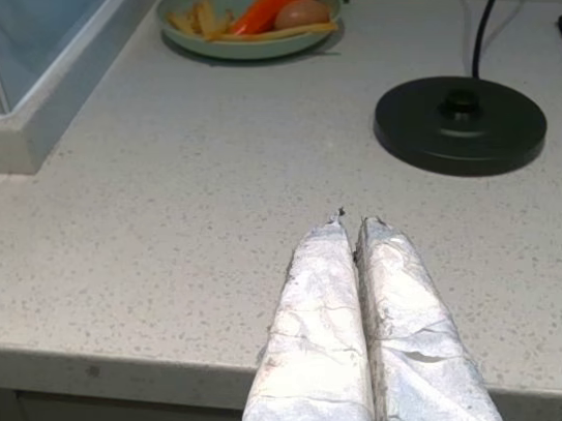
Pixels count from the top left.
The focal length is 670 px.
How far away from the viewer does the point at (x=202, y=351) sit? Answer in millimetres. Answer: Along the camera's viewing axis, the point at (x=202, y=351) is 393 millimetres out.
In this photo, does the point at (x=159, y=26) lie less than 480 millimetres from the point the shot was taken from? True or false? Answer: False
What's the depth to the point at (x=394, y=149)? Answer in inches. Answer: The depth of the point at (x=394, y=149) is 21.9 inches.
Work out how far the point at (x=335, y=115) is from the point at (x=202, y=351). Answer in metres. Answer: The actual distance between the point at (x=335, y=115) and the point at (x=202, y=351) is close to 0.291 metres.
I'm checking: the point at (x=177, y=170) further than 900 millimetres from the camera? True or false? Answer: False
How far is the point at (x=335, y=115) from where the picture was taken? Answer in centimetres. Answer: In camera coordinates, the point at (x=335, y=115) has a depth of 61.3 centimetres.
